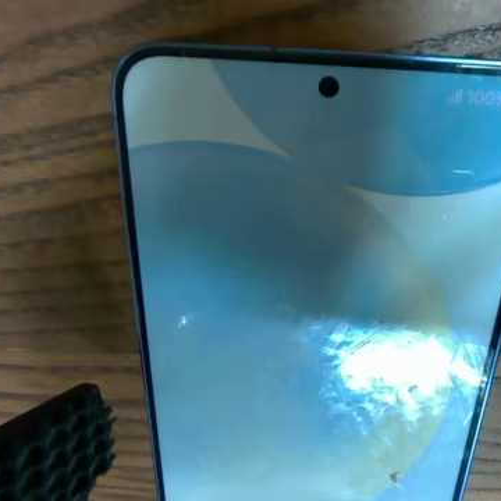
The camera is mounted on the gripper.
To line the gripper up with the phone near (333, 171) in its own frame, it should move 0.1 inches right and 2.0 inches up.
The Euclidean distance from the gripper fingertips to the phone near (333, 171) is 2.0 inches.
